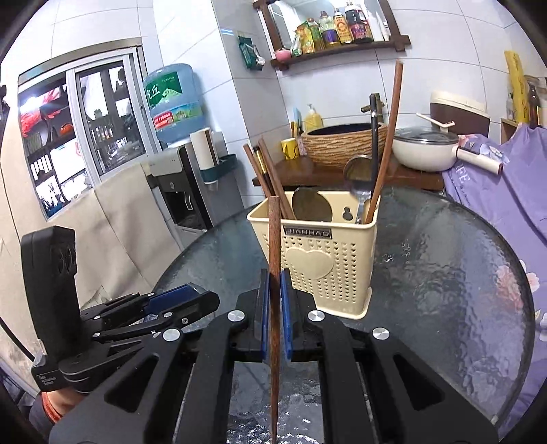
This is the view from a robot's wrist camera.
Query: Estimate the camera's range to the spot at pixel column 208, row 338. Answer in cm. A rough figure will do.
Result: Estimated at 6 centimeters.
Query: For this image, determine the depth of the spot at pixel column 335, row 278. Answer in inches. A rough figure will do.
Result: The camera is 9 inches from the spot at pixel column 335, row 278.
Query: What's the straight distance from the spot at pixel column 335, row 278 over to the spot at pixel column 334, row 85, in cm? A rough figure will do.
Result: Straight line: 108 centimeters.
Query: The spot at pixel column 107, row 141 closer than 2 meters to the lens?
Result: Yes.
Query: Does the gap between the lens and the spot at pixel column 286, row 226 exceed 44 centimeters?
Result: No.
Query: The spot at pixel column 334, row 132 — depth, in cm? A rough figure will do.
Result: Looks like 96 centimeters.
